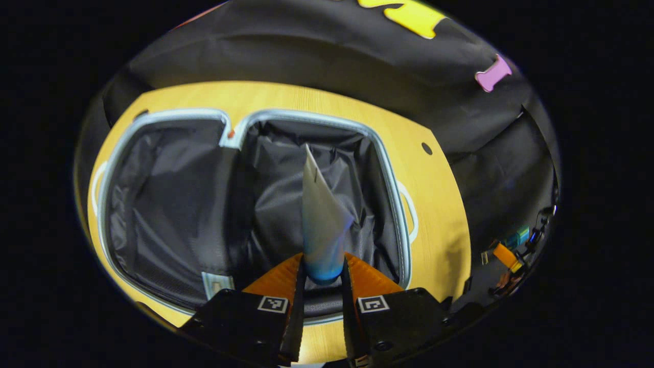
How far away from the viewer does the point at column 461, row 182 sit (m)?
0.648
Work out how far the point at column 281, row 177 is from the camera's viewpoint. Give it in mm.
232
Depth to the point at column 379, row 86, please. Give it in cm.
35.0
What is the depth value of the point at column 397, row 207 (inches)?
8.2
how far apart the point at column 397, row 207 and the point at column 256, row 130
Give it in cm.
24.1
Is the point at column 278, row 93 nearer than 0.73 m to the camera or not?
Yes.
